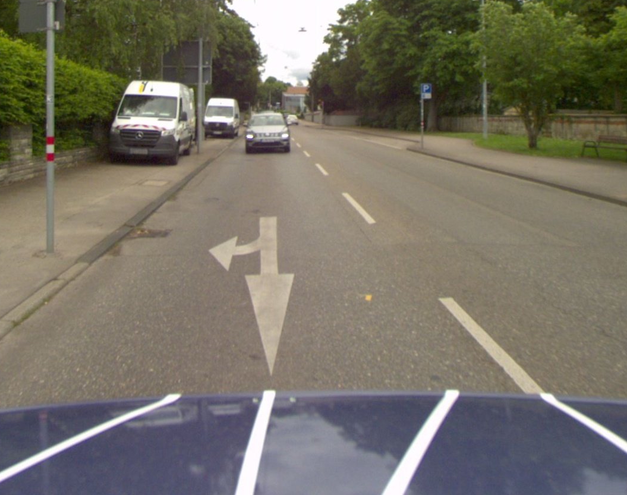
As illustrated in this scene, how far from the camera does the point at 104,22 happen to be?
15867 mm

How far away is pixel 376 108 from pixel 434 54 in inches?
617

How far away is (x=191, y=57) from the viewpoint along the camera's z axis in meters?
19.7

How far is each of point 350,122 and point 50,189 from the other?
60089 millimetres

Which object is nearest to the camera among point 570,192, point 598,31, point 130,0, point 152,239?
point 152,239

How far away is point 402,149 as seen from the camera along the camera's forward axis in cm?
3044

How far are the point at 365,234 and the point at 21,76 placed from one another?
738 centimetres

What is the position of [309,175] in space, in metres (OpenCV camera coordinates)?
(-0.13, -2.14, 15.93)

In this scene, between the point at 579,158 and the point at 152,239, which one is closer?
the point at 152,239

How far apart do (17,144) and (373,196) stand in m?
7.55

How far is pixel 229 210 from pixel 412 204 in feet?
11.9

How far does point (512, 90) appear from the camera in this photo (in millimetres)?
21209

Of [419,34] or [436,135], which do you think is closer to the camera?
[419,34]

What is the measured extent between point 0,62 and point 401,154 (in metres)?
20.3

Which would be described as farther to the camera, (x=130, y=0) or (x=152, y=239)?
(x=130, y=0)

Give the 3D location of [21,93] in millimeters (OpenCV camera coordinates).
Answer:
(-5718, -2925, 9780)

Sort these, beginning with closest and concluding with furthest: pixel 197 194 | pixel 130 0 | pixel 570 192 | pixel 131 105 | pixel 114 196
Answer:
pixel 114 196
pixel 197 194
pixel 570 192
pixel 130 0
pixel 131 105

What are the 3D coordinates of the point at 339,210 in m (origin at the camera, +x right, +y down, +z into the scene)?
(0.45, -0.71, 10.09)

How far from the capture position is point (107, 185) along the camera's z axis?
1187 centimetres

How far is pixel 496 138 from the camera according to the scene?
3600 centimetres

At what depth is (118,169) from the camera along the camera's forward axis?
593 inches

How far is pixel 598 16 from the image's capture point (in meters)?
38.8

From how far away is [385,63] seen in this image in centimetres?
3959
